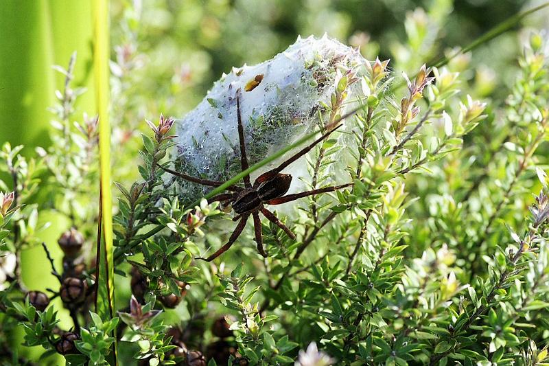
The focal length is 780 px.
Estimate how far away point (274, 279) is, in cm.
23.1
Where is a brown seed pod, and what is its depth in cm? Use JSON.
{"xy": [138, 284], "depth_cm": 21.9}
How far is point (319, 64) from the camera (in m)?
0.208
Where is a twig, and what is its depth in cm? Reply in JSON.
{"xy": [51, 262], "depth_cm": 22.4}
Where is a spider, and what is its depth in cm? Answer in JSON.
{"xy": [259, 191], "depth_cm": 21.5}
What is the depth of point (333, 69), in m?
0.210
